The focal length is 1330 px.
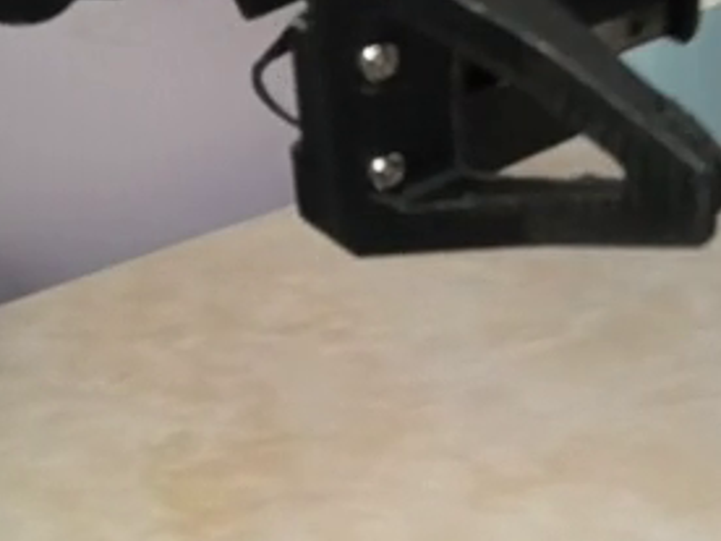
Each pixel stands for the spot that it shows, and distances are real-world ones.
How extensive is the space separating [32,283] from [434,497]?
0.37m

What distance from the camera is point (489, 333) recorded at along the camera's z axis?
2.123ft

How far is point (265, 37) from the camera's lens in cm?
78.8

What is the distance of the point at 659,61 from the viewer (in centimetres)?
64.8

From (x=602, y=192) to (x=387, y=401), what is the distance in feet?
1.39

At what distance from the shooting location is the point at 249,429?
627 millimetres

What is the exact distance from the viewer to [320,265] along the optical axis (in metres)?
0.73

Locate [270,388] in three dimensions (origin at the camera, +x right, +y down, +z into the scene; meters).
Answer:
(-0.044, 0.058, 0.651)

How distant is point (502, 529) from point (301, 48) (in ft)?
1.16

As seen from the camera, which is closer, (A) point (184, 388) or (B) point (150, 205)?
(A) point (184, 388)

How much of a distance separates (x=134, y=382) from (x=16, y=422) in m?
0.06

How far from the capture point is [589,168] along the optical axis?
0.75m

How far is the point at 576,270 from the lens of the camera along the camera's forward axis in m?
0.67

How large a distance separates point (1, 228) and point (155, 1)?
0.17 metres

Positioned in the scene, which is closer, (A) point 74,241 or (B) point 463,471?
(B) point 463,471

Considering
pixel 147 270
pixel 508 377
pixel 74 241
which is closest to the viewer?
pixel 508 377

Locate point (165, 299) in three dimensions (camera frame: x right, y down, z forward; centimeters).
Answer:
(-10.8, 1.6, 73.7)

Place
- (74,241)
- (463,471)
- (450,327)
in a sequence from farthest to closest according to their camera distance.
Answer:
(74,241), (450,327), (463,471)

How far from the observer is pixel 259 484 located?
1.952 ft

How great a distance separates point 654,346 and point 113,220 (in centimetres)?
36.6

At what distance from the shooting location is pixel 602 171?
742 millimetres

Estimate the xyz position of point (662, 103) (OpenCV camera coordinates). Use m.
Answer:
(0.045, -0.025, 0.193)

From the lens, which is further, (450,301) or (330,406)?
(450,301)
